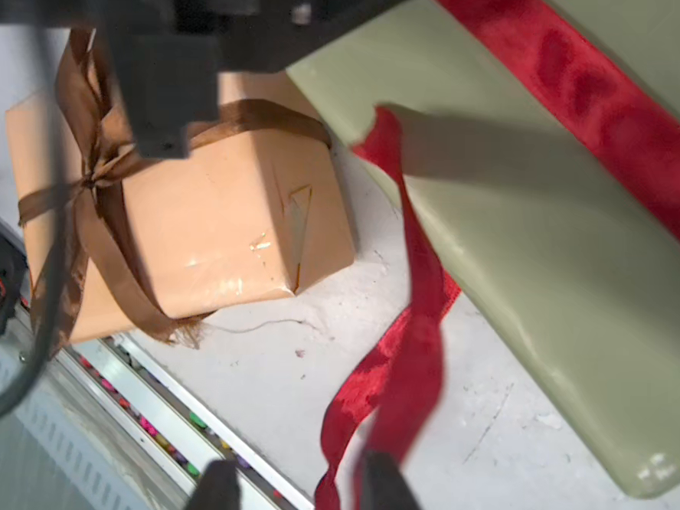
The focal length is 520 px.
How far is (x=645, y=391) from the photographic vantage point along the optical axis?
6.16 inches

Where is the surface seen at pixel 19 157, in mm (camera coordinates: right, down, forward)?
(-179, -51, 268)

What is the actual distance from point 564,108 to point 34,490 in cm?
46.0

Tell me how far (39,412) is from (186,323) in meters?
0.249

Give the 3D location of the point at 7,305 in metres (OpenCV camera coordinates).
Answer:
(-0.265, 0.036, 0.392)

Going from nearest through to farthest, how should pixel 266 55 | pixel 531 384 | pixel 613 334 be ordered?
pixel 266 55 → pixel 613 334 → pixel 531 384

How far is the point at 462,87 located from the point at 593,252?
2.32 inches

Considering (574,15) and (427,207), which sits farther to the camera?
(427,207)

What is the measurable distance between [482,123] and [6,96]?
0.379 metres

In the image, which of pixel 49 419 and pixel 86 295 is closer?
pixel 86 295

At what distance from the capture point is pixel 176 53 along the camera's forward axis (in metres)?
0.089

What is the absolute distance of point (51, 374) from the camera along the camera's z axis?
384mm

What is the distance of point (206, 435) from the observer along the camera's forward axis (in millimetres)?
324

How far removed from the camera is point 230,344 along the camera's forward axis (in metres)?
0.304

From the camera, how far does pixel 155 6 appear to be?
7.9 centimetres

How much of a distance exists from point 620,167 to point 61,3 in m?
0.146

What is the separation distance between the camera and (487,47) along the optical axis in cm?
15.6

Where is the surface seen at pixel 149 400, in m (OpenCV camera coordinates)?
(-0.127, 0.087, 0.343)

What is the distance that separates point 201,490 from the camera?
0.282 ft

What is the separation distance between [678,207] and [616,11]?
0.169 ft

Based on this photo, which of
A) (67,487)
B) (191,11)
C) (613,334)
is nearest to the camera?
(191,11)

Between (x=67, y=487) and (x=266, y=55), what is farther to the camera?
(x=67, y=487)

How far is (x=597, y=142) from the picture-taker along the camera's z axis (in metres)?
0.149
